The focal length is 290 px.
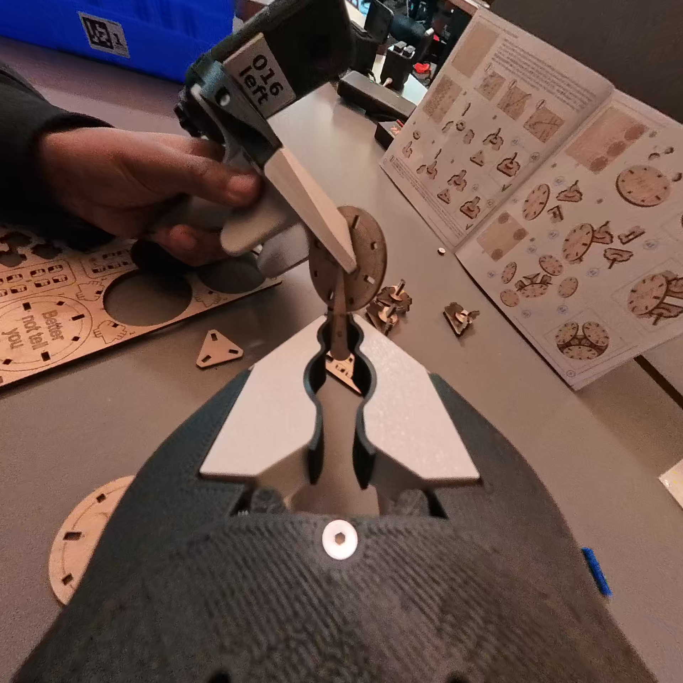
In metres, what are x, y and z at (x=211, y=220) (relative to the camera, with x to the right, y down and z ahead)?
(-0.081, -0.076, 0.178)

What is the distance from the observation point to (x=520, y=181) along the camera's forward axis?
0.915ft

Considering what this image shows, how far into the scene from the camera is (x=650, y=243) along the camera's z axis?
0.22 metres

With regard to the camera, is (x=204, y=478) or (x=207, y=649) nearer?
(x=207, y=649)

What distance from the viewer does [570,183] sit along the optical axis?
25.1 cm

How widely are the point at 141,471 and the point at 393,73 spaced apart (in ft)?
2.51

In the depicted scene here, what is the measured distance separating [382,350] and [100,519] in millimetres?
155

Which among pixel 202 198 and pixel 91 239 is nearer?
pixel 202 198

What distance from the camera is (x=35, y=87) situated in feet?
0.95

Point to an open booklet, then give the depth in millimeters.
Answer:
[554,185], 259 millimeters

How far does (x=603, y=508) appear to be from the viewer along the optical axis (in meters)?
0.21

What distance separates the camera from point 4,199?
0.583 feet

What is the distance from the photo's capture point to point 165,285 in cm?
21.1

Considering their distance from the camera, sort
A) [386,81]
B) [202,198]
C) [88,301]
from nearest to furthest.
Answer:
[202,198]
[88,301]
[386,81]

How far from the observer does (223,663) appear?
0.04 m

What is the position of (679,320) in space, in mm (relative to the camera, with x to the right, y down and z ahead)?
(252, -16, 213)

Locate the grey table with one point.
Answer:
(480, 406)

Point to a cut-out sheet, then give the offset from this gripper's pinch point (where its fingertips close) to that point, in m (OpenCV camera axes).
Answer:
(74, 295), offset (-0.174, -0.015, 0.033)

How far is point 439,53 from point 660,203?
2.84 metres

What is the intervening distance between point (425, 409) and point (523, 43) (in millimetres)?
379

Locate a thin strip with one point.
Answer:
(338, 314)
